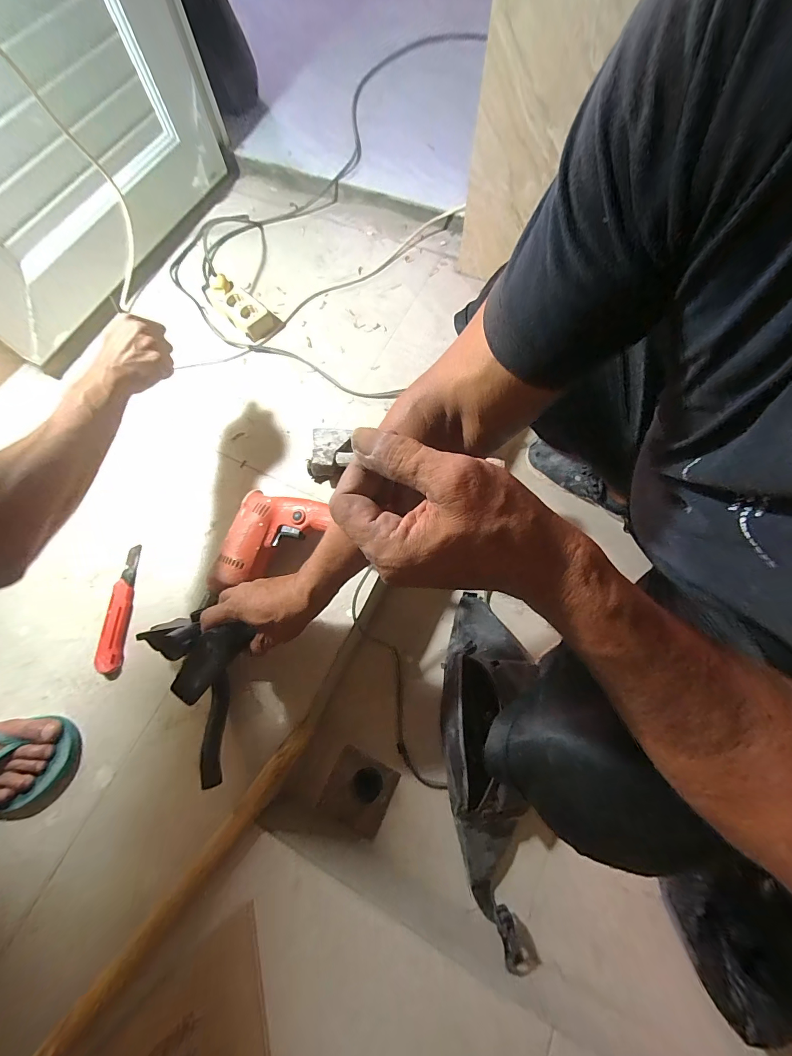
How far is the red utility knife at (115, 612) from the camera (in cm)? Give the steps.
Opposite edges: (135, 545), (108, 679)
Physical size across the view ≈ 20.7 cm
Size in pixels = √((135 − 108)² + (679 − 545)²) = 137 px
Focal length ≈ 370 px
Distance from the camera = focal length × physical size / size in pixels = 370 × 20.7 / 137 = 55.9 cm
